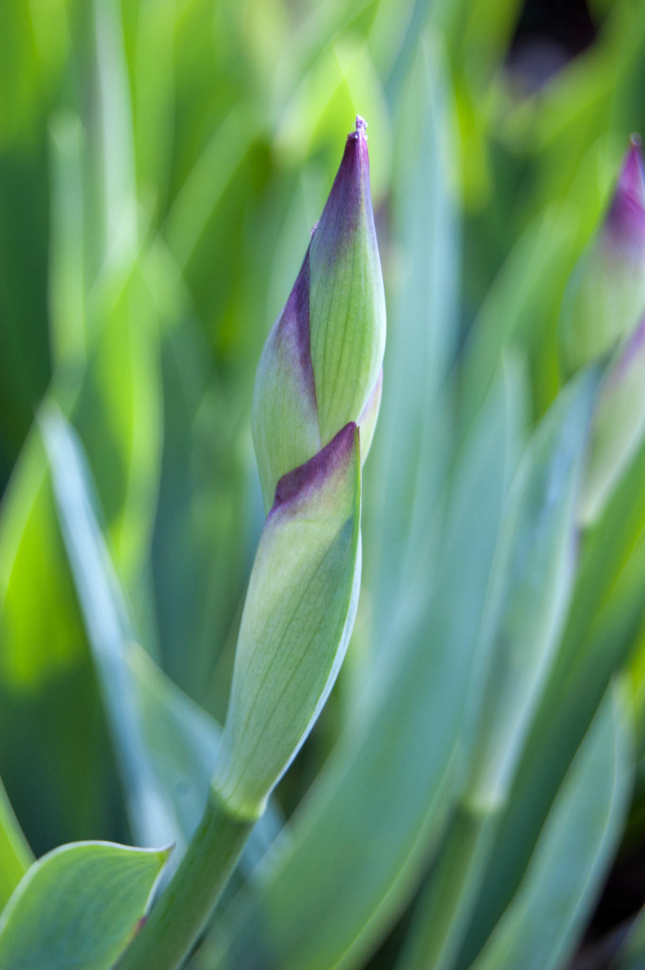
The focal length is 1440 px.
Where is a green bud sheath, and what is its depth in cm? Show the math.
Location: (324, 333)
Opposite edges: (269, 507), (362, 120)
Size in the image = sqrt((362 - 269)^2 + (507 - 120)^2) = 398 px
Real size: about 5.0 cm
Distance from the camera = focal length * real size / size in the image = 1440 * 5.0 / 398 = 18.1 cm
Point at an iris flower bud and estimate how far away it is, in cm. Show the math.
Location: (306, 491)
Opposite edges: (252, 816), (364, 122)
Size in the image = sqrt((364 - 252)^2 + (816 - 122)^2) = 703 px
Real size: about 9.0 cm
Distance from the camera = focal length * real size / size in the image = 1440 * 9.0 / 703 = 18.4 cm
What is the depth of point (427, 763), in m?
0.27
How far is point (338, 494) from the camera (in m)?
0.18
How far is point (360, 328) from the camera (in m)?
0.18
